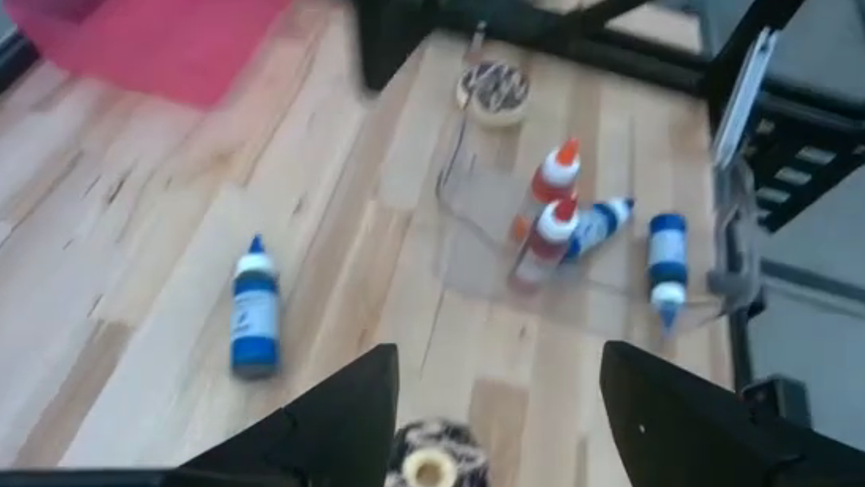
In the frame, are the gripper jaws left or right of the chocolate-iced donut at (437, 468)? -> right
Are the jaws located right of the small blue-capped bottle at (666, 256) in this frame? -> nope
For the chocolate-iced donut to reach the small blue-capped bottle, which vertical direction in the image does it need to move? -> up
